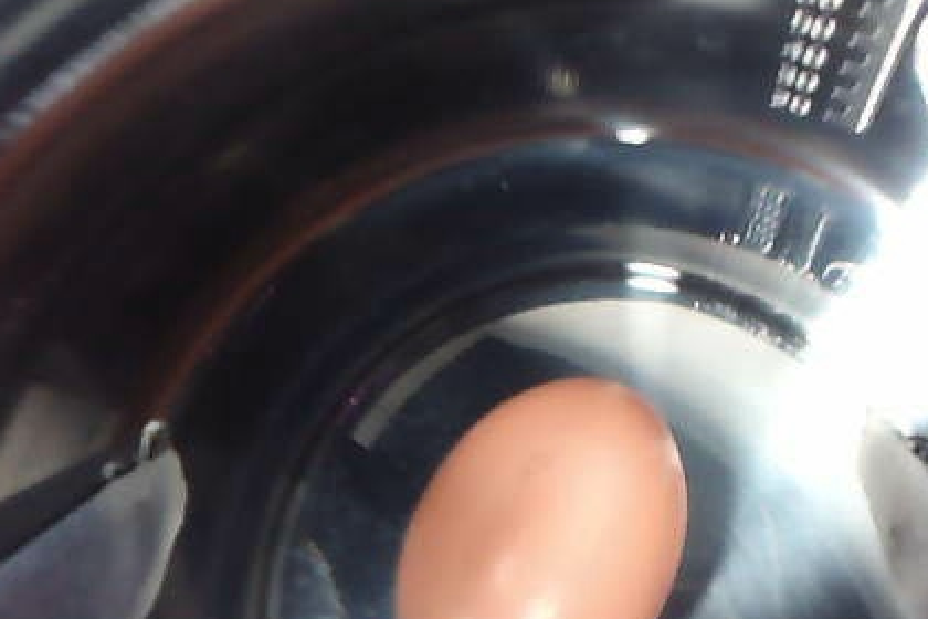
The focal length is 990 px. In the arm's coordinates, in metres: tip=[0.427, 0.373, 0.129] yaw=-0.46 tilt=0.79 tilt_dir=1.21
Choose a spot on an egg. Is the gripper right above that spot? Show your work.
Egg: at (542, 544)
Where the gripper would land: (540, 480)
Gap right in the image ≈ 0.000 m
Gap up in the image ≈ -0.010 m
Image right, in the arm's axes = (cos(yaw), sin(yaw)) = (cos(-0.46), sin(-0.46)) = (0.896, -0.444)
Image up, in the arm's axes = (-sin(yaw), cos(yaw)) = (0.444, 0.896)
Move = gap right * image right + gap up * image up = 0.000 * (0.896, -0.444) + (-0.010) * (0.444, 0.896) = (-0.004, -0.009) m
New position = tip + move = (0.427, 0.373) + (-0.004, -0.009) = (0.423, 0.364) m
Distance to move = sqrt((-0.004)^2 + (-0.009)^2) = 0.010 m
Lined up (within 0.02 m)? 0.010 < 0.02, so yes
